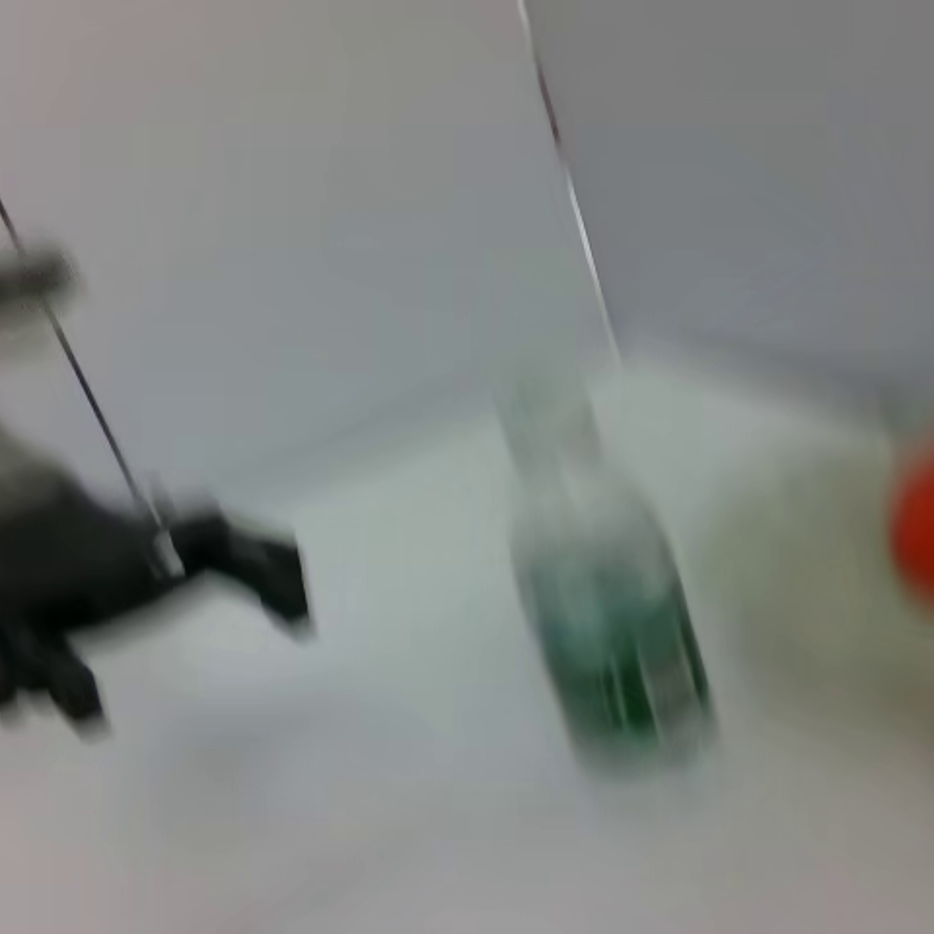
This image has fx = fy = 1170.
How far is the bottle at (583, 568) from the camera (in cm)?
43.7
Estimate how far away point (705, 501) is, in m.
0.698
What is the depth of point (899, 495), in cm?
52.9
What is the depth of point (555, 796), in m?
0.485
